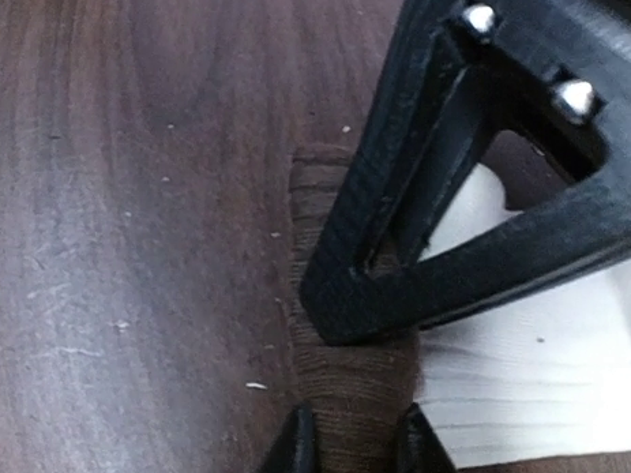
<question>Could you estimate how far the ribbed cream-white fabric sock at x=589, y=367 is from the fingertips of the gripper?</question>
<answer>7.5cm.</answer>
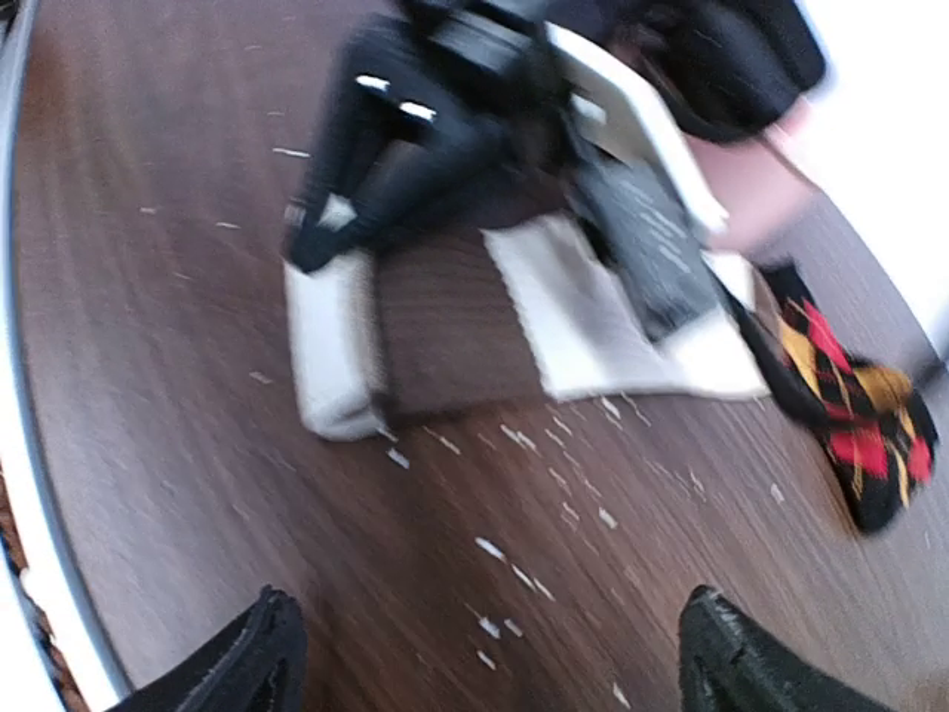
<question>Could you estimate how far the argyle sock at x=868, y=419 is from the fingertips of the gripper?</question>
<answer>26.3cm.</answer>
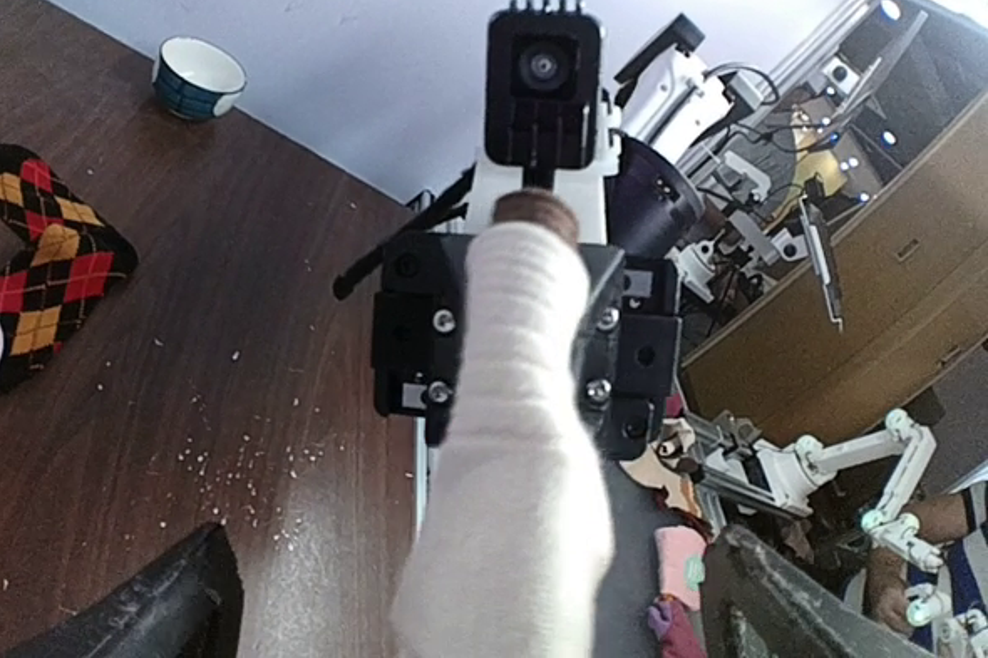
<question>Could you estimate how far the dark argyle sock at x=52, y=285 is from the fingertips of the gripper?</question>
<answer>40.8cm.</answer>
